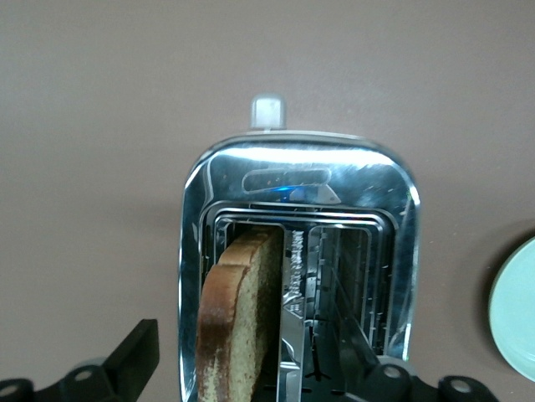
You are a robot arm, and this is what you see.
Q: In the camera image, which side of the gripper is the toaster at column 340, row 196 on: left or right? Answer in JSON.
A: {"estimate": "right"}
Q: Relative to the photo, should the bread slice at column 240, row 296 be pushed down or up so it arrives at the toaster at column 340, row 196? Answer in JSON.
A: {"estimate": "up"}
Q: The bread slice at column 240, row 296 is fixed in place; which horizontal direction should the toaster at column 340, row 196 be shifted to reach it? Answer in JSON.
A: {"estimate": "left"}
